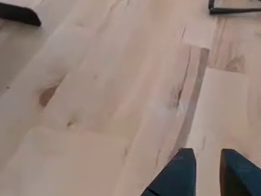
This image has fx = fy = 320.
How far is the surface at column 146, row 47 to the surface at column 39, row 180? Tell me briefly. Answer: roughly 18.0cm
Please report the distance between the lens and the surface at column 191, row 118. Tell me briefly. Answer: Roughly 28.6cm.
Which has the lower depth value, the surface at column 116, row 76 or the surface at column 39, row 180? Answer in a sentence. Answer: The surface at column 39, row 180 is closer to the camera.
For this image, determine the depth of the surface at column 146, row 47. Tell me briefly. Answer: 36.0cm.
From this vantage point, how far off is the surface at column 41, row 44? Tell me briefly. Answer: Around 37.0cm.
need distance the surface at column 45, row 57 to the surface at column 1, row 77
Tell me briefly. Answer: Roughly 4.6cm in a straight line.
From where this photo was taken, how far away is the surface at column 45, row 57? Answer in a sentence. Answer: I'd estimate 35.4cm.
